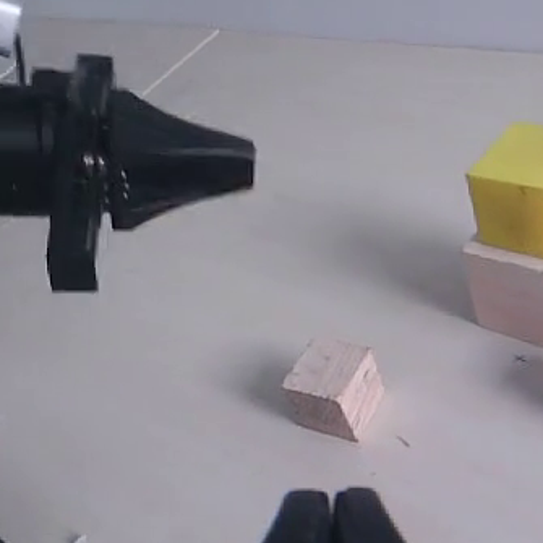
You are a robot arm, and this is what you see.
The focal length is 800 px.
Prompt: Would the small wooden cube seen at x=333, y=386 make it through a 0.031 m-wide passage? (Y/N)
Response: N

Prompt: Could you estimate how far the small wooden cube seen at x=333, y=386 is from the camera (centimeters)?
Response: 55.2 cm

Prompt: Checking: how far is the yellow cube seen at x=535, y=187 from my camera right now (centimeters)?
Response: 49.0 cm

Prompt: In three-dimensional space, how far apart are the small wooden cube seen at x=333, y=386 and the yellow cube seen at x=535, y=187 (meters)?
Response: 0.187 m

